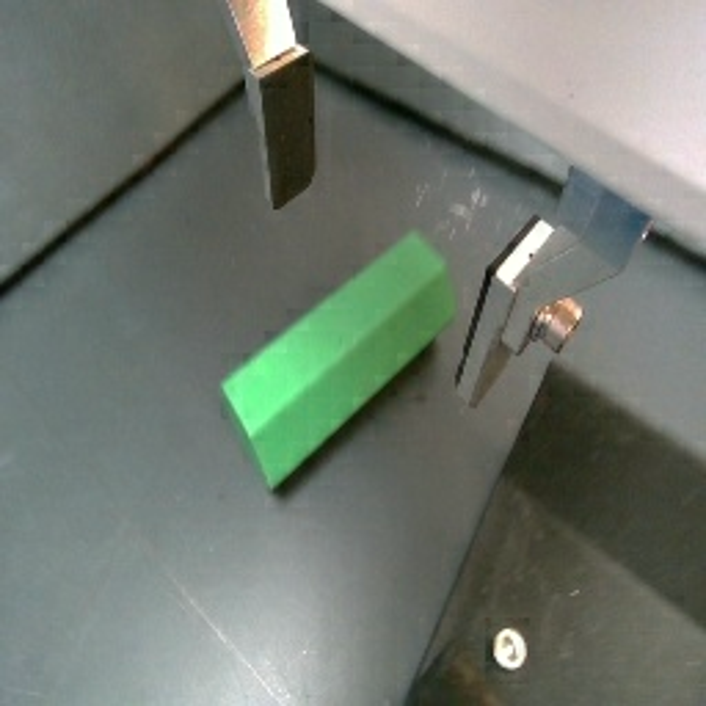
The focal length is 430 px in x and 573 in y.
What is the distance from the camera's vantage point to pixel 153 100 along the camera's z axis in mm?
271

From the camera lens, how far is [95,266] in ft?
0.790

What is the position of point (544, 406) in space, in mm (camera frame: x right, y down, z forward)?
(77, 15, 166)

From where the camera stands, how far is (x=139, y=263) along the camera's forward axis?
9.49 inches

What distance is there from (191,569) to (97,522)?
0.145 ft

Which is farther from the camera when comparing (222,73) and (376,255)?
(222,73)

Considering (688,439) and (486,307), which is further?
(688,439)

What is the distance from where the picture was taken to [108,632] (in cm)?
15.9

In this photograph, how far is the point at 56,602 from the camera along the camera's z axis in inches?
6.43

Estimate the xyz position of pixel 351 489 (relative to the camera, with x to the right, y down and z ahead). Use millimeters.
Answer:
(3, 42, 182)

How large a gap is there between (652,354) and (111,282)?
0.281 meters

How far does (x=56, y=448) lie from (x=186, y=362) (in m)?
0.062

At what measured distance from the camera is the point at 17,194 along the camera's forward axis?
231 millimetres

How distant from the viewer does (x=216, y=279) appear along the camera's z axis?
0.235 metres

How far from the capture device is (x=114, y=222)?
0.257 m

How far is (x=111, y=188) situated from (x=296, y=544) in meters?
0.200

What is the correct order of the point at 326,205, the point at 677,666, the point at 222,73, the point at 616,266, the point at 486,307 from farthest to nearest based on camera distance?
1. the point at 222,73
2. the point at 326,205
3. the point at 677,666
4. the point at 486,307
5. the point at 616,266

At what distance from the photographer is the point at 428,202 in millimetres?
260

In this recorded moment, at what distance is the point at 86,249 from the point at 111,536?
0.136 metres

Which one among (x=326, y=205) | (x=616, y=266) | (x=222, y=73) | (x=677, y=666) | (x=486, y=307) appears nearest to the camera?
(x=616, y=266)

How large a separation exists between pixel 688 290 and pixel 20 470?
1.094 feet

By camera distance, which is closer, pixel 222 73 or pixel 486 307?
pixel 486 307

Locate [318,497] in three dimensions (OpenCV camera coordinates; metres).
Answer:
(-0.011, 0.044, 0.181)
